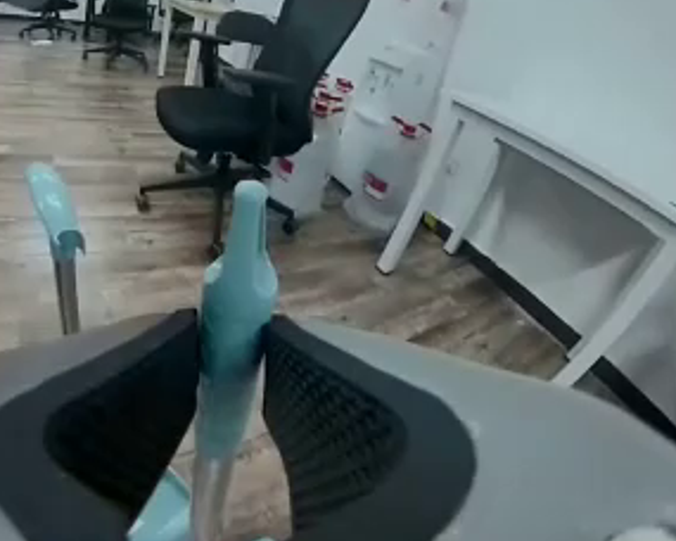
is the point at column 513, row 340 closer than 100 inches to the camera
Yes

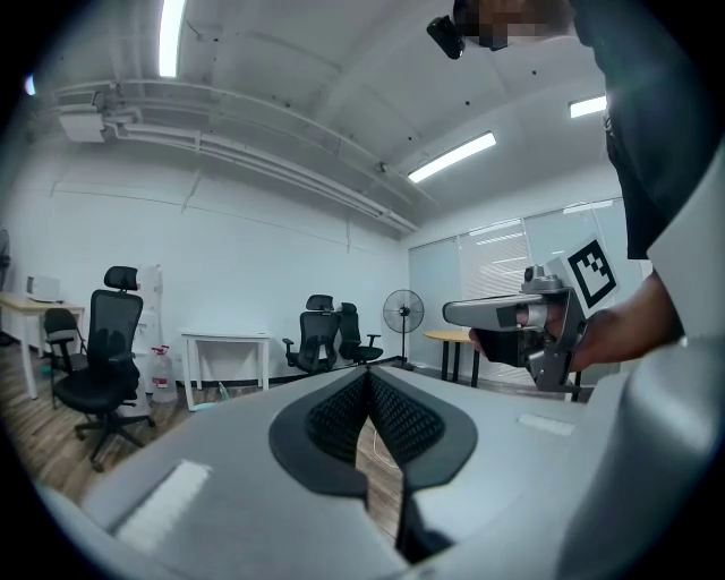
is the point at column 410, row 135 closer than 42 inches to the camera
No

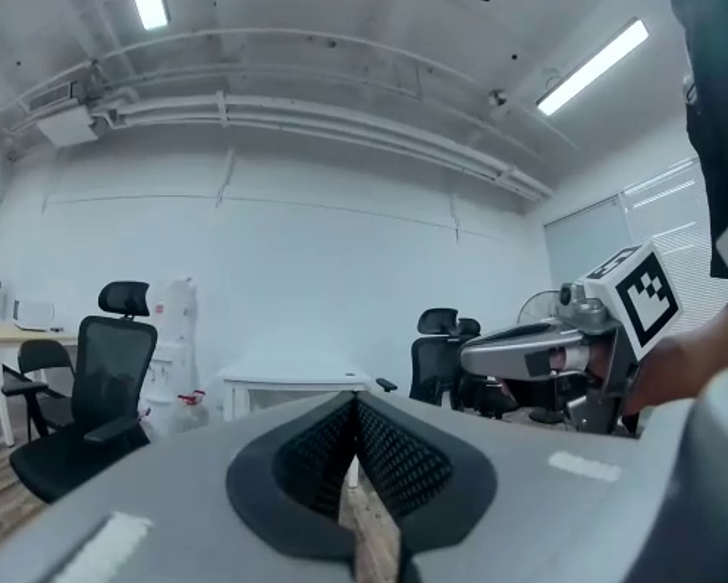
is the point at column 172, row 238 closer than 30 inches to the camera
No

